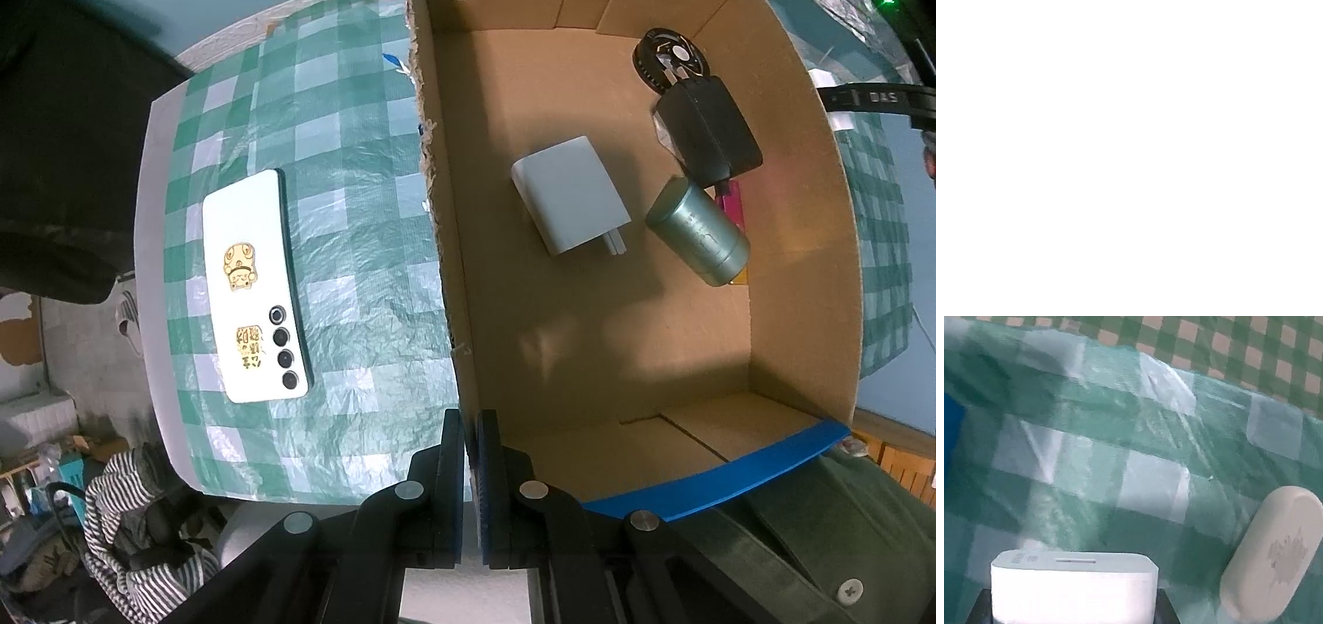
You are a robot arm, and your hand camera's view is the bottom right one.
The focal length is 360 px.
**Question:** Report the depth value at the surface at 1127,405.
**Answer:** roughly 18.4 cm

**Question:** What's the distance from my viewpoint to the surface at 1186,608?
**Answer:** roughly 17.7 cm

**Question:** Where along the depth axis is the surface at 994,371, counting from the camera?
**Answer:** roughly 17.8 cm

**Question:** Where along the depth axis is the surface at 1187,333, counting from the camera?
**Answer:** roughly 55.7 cm

